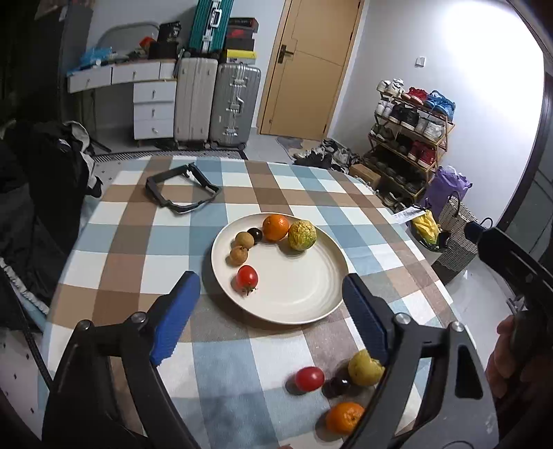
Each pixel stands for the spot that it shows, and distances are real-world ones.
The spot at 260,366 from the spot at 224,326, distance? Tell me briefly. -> Estimated: 2.4 inches.
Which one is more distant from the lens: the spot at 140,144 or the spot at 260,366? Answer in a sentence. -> I'd go with the spot at 140,144.
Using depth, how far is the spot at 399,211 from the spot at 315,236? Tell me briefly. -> roughly 57.6 inches
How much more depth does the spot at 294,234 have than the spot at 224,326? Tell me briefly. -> Approximately 3.8 inches.
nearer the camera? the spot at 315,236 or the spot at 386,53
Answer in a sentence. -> The spot at 315,236 is closer to the camera.
